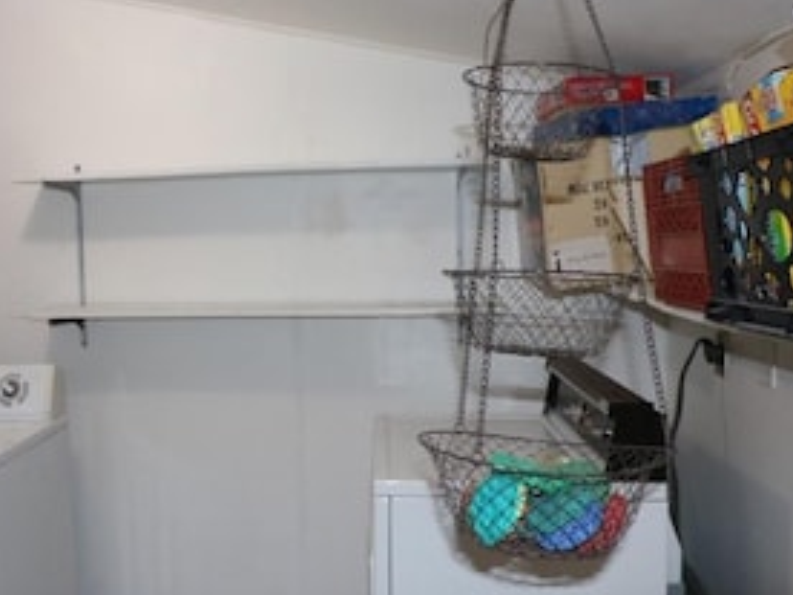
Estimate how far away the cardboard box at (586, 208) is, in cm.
186.1
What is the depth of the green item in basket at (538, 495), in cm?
135.4
